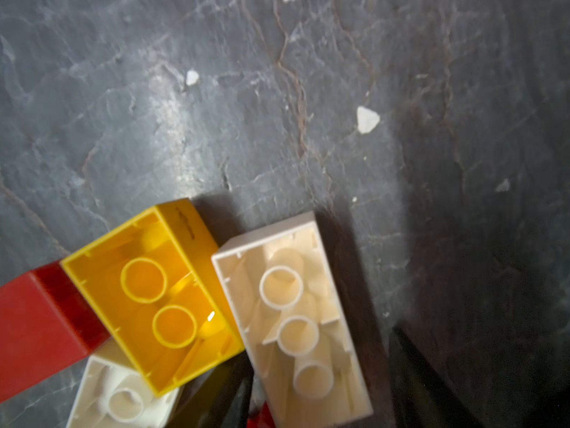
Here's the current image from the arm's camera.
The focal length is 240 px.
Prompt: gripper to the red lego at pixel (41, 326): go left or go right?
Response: Left, as far as I can tell.

